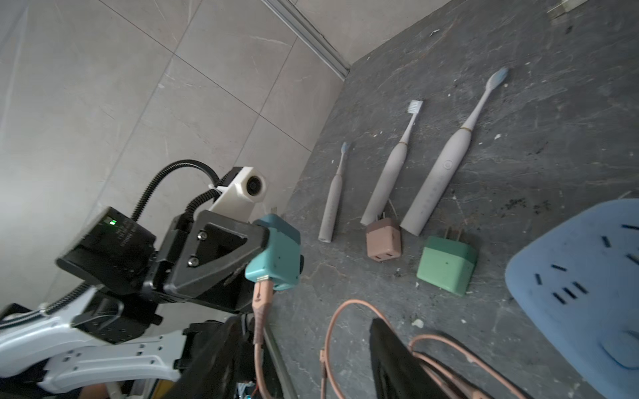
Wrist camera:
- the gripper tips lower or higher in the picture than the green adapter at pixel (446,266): lower
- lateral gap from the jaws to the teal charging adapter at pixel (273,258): left 2.6cm
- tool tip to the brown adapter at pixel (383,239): 21.8cm
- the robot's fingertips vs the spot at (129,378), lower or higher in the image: higher
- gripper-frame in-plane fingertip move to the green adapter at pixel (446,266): right 13.1cm; down 6.1cm
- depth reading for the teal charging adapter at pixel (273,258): 16.0cm
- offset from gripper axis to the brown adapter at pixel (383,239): right 9.6cm; down 8.4cm
